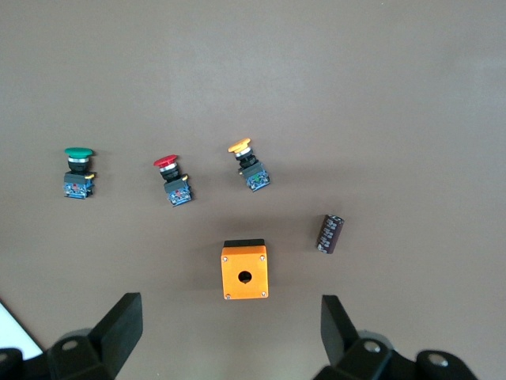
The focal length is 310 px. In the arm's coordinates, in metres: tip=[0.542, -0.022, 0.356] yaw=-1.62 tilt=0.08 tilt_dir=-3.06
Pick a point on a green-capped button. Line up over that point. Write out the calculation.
Green-capped button: pixel (77, 170)
Going straight down, the gripper lands at: (244, 185)
Gap right in the image ≈ -0.265 m
Gap up in the image ≈ 0.031 m
Image right, in the arm's axes = (cos(yaw), sin(yaw)) = (cos(-1.62), sin(-1.62)) = (-0.049, -0.999)
Image up, in the arm's axes = (-sin(yaw), cos(yaw)) = (0.999, -0.049)
Move = gap right × image right + gap up × image up = -0.265 × (-0.049, -0.999) + 0.031 × (0.999, -0.049) = (0.044, 0.263) m
Goal = tip + move = (0.542, -0.022) + (0.044, 0.263) = (0.586, 0.241) m
Length of the move = √(0.044² + 0.263²) = 0.267 m
Lined up to begin with (within 0.02 m)? 0.267 ≥ 0.02, so no
